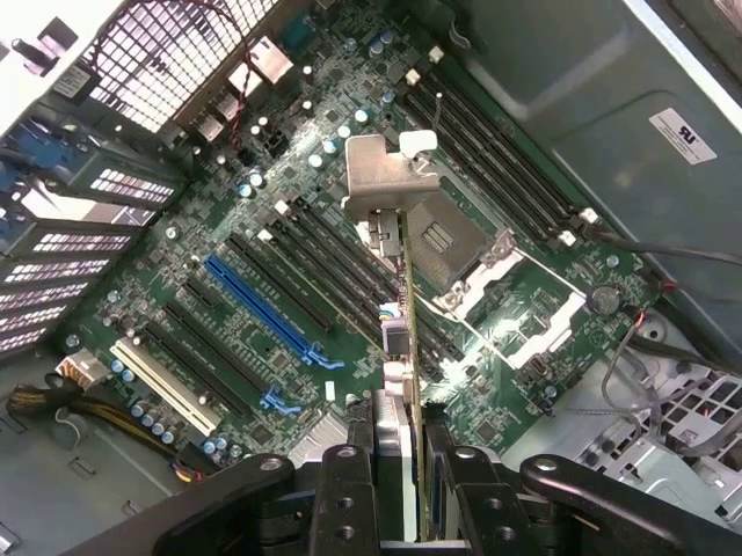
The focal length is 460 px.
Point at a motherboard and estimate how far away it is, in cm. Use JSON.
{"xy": [246, 301], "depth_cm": 30.2}
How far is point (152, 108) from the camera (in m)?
0.24
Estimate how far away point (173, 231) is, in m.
0.30
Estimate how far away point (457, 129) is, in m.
0.30
